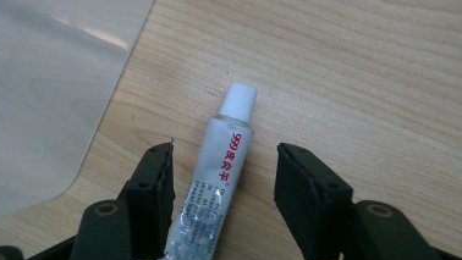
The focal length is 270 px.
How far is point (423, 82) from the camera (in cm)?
12.9
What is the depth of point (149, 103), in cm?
14.2
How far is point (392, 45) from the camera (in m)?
0.13
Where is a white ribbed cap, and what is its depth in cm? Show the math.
Location: (240, 99)
Edge pixels: (233, 118), (244, 84)
Size in pixels = sqrt((244 - 233)**2 + (118 - 84)**2) = 36 px
Real size ~ 1.7 cm
Depth = focal length * real size / size in pixels = 270 * 1.7 / 36 = 12.8 cm
